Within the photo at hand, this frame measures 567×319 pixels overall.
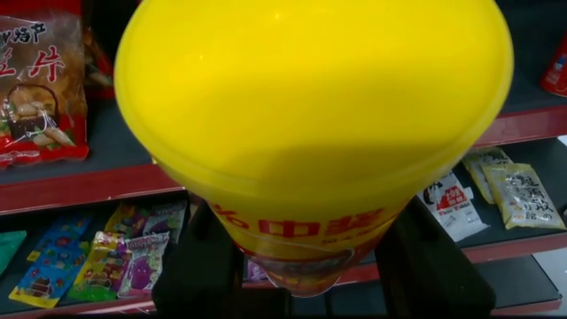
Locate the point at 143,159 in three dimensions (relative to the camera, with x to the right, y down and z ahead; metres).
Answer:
(-0.174, -0.007, 0.355)

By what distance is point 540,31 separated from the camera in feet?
1.567

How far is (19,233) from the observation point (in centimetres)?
76.8

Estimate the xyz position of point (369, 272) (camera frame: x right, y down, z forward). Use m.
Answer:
(0.198, 0.246, 0.661)

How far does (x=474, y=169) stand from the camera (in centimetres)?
77.1

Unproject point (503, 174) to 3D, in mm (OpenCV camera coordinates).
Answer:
(583, 23, 761)

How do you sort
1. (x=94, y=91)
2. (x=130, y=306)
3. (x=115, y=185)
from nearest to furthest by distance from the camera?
1. (x=115, y=185)
2. (x=94, y=91)
3. (x=130, y=306)

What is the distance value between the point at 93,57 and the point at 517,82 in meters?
0.629

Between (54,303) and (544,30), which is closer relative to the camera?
(544,30)

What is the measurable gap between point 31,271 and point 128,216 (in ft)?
0.805

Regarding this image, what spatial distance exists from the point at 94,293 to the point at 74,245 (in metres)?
0.152

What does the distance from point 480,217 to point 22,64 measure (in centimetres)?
92.9

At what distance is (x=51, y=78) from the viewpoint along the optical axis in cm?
37.7

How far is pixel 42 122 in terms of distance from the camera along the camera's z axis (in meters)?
0.361

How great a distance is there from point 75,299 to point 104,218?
200 millimetres

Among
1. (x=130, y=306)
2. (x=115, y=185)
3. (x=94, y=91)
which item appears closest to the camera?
(x=115, y=185)

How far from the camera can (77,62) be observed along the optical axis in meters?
0.407

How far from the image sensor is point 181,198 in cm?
78.5

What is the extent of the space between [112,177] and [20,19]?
0.265m

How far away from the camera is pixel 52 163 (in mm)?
368

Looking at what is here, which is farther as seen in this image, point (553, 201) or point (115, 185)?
point (553, 201)

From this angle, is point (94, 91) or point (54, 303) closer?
point (94, 91)

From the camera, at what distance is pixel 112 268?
0.675 m
